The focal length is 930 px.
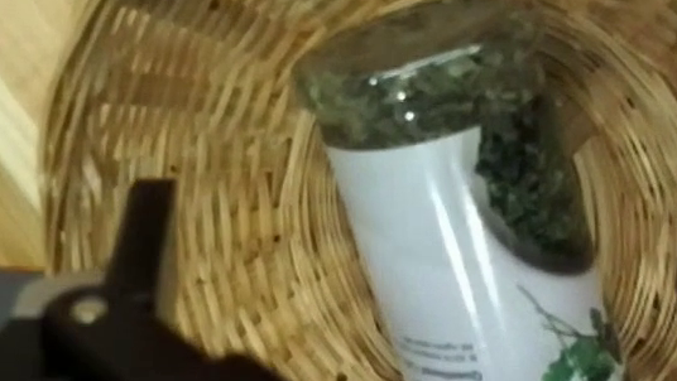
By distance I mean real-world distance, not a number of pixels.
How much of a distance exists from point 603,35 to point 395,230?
0.07m

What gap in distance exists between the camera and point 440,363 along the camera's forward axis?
0.615 feet

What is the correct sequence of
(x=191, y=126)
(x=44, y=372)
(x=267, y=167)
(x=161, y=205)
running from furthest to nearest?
(x=267, y=167) → (x=191, y=126) → (x=161, y=205) → (x=44, y=372)

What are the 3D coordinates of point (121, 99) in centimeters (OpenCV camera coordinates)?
(-4.5, -1.9, 18.8)

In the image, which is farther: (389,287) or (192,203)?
(192,203)

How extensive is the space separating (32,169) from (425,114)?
133 millimetres

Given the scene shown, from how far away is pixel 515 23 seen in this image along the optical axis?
172 millimetres

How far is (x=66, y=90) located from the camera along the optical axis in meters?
0.18

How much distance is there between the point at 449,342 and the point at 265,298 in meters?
0.07

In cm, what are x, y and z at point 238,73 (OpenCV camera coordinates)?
(-2.3, -2.7, 20.8)

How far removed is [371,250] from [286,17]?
0.06 m

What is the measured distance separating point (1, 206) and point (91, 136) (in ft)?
1.61

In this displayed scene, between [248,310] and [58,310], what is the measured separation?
12.6 cm

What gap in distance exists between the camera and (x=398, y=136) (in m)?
0.17

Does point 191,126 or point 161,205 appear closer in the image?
point 161,205

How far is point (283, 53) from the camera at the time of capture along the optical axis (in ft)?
0.70

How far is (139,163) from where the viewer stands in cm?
20.1

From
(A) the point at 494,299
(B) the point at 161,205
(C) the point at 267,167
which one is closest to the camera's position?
(B) the point at 161,205

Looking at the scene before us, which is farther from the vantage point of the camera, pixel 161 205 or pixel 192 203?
pixel 192 203

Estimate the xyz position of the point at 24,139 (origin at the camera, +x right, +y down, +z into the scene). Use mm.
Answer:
(-88, -14, 251)

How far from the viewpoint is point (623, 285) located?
0.749 feet

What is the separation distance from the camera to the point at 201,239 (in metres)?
0.22

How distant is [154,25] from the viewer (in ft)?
0.60
